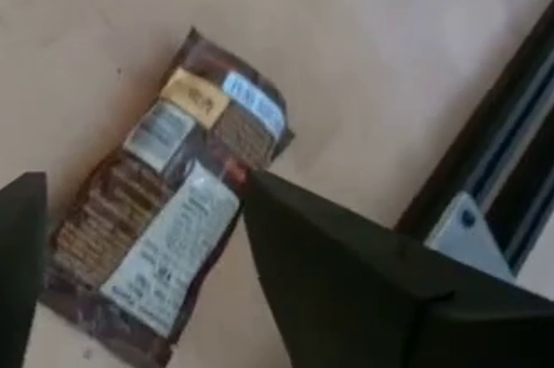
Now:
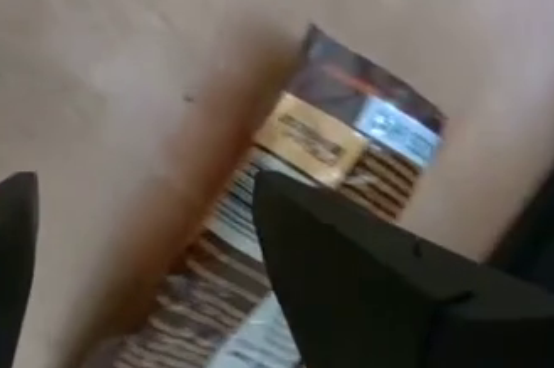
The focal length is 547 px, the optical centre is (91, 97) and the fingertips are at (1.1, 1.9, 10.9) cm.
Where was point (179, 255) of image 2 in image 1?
[105, 163]
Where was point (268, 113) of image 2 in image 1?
[168, 79]
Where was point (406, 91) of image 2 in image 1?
[252, 71]
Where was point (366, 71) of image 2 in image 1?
[227, 57]
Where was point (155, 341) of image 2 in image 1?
[87, 225]
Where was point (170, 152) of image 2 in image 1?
[107, 104]
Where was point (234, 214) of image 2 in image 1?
[146, 138]
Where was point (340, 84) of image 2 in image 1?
[212, 63]
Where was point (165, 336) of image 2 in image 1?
[94, 223]
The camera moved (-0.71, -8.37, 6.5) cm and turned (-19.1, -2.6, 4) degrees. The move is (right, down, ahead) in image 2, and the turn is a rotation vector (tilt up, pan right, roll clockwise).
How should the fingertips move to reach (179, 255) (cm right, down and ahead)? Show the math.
In image 1: (105, 163)
Lens distortion: small
Corrected for the turn = (105, 163) rotated by (19.1, 2.6, -4) degrees = (129, -23)
Parallax in y = -23 − 255 = -278 px
Pixels from centre = -23 − 97 = -120 px
Depth = (focal length × move down − pixels from centre × move ahead) ÷ parallax = (547 × (-8.37) − (-120) × 6.5) ÷ (-278) = (-4578.39 − (-780)) ÷ (-278) = -3798.39 ÷ (-278) = 13.7 cm
Right of the camera = (x − centre x) × depth ÷ focal length = (179 − 91) × 13.7 ÷ 547 = 2.2 cm
Down from the camera = (y − centre y) × depth ÷ focal length = (255 − 97) × 13.7 ÷ 547 = 4.0 cm
Offset = (right, down, depth) − fingertips = (2.2, 4.0, 13.7) − (1.1, 1.9, 10.9) = (1.1, 2.1, 2.8) cm
Between the fingers? no
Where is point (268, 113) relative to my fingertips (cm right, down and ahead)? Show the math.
In image 1: (168, 79)
Lens distortion: small
Corrected for the turn = (168, 79) rotated by (19.1, 2.6, -4) degrees = (192, -121)
Parallax in y = -121 − 113 = -234 px
Pixels from centre = -121 − 97 = -218 px
Depth = (focal length × move down − pixels from centre × move ahead) ÷ parallax = (547 × (-8.37) − (-218) × 6.5) ÷ (-234) = (-4578.39 − (-1417)) ÷ (-234) = -3161.39 ÷ (-234) = 13.5 cm
Right of the camera = (x − centre x) × depth ÷ focal length = (268 − 91) × 13.5 ÷ 547 = 4.4 cm
Down from the camera = (y − centre y) × depth ÷ focal length = (113 − 97) × 13.5 ÷ 547 = 0.4 cm
Offset = (right, down, depth) − fingertips = (4.4, 0.4, 13.5) − (1.1, 1.9, 10.9) = (3.3, -1.5, 2.6) cm
Between the fingers? no
